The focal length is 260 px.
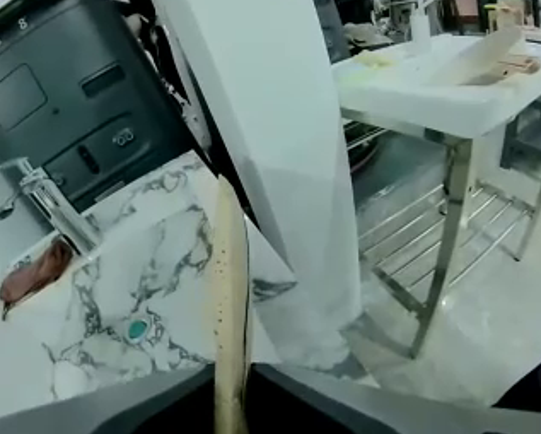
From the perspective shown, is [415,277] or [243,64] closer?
[243,64]

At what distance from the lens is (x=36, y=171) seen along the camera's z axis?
0.901ft

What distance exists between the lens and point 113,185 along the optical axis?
67.0cm

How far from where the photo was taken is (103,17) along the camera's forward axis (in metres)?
0.515

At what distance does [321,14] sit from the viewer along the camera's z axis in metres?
0.819

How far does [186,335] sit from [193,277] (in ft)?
0.345

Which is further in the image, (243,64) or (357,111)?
(357,111)

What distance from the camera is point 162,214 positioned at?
368mm

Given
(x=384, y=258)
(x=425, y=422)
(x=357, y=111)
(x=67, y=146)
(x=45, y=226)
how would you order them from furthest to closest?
(x=384, y=258), (x=45, y=226), (x=67, y=146), (x=357, y=111), (x=425, y=422)

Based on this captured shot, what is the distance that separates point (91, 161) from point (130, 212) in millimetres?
380

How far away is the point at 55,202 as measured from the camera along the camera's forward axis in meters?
0.301

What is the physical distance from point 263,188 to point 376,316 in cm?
69.7

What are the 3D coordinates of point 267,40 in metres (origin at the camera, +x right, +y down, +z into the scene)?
(0.000, -0.302, 0.401)

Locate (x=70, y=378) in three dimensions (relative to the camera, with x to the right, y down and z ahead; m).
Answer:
(-0.334, 0.271, 0.307)

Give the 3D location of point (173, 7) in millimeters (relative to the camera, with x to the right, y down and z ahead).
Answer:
(-163, -385, 382)

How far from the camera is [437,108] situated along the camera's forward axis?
1.116ft

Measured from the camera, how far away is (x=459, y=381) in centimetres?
67.5

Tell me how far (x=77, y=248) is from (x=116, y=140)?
0.413m

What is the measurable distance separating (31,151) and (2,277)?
39.6cm

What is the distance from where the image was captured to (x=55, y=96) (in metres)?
0.508

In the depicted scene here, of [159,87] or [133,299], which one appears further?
[159,87]

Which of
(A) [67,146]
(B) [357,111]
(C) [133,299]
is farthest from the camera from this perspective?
(A) [67,146]

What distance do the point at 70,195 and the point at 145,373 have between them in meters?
0.592
